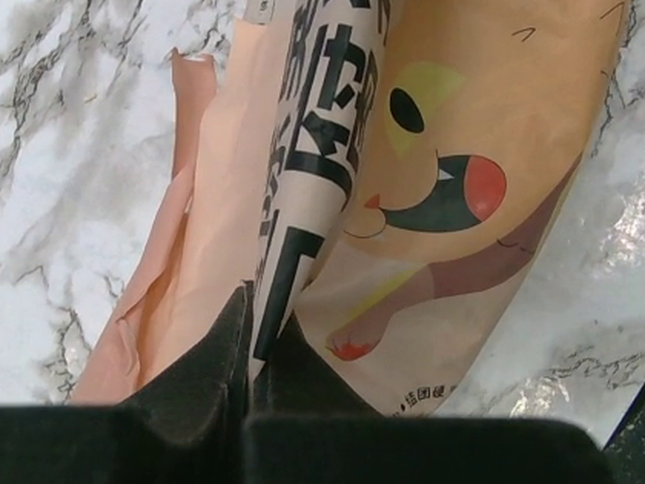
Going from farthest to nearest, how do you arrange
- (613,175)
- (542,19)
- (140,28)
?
(140,28), (613,175), (542,19)

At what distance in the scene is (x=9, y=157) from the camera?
11.45 inches

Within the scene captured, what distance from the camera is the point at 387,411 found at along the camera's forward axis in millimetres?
170

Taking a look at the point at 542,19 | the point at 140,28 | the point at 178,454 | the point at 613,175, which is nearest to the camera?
the point at 178,454

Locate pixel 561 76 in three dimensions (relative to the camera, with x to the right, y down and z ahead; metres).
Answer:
(0.062, -0.043, 0.158)

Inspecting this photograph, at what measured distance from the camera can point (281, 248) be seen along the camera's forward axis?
0.096 meters

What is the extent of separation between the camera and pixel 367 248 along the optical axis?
15.8 cm

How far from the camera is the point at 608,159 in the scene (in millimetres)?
248

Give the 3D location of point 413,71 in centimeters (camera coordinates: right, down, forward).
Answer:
(2.3, -4.4, 15.5)

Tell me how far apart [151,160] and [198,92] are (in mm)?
78

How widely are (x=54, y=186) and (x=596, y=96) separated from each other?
239 mm

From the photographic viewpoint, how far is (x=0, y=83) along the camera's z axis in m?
0.294

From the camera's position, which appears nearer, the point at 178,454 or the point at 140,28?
the point at 178,454

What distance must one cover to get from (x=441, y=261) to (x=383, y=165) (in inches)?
1.17

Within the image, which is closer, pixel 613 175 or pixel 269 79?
pixel 269 79

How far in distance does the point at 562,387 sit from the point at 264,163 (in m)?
0.158

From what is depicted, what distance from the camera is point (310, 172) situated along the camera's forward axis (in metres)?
0.097

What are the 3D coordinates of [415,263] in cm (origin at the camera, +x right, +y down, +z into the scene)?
(2.4, 0.6, 15.9)

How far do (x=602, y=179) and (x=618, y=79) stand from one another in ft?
0.137

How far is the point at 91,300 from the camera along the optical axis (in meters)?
0.279

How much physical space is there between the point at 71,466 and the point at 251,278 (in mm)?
132

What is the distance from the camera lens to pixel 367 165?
157 millimetres

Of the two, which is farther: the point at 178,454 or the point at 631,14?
the point at 631,14
